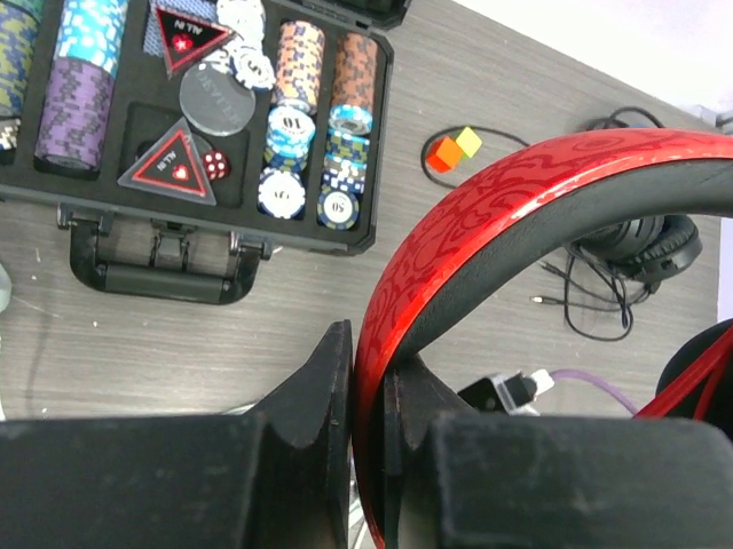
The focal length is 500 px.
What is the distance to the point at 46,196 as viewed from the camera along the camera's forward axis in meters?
0.345

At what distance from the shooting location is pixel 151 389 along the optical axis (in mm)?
412

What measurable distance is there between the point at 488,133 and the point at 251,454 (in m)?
0.591

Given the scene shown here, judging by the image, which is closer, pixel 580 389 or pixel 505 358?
pixel 505 358

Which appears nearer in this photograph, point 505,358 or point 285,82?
point 285,82

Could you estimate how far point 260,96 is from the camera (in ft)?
1.349

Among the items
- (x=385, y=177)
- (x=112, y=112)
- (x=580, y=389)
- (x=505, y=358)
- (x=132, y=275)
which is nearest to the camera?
(x=112, y=112)

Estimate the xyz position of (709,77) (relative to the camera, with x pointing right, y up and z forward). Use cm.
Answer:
(48.9, 28.2, 69.2)

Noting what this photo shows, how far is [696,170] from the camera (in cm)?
8.5

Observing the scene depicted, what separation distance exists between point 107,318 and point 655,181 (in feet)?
1.357

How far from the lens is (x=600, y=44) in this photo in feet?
2.131

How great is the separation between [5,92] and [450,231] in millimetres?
367

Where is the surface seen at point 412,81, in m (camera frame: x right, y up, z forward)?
(0.051, 0.210, 0.539)

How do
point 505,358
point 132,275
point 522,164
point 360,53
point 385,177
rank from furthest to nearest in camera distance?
point 505,358
point 385,177
point 360,53
point 132,275
point 522,164

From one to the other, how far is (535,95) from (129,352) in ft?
1.759

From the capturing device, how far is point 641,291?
0.664 m

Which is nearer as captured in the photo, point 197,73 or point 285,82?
point 197,73

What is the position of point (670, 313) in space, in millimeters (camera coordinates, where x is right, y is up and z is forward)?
(431, -56, 689)

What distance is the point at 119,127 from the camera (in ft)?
1.206

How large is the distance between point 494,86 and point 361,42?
213 millimetres

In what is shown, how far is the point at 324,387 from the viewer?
3.33 inches

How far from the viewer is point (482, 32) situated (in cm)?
58.3

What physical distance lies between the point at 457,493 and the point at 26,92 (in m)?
0.416
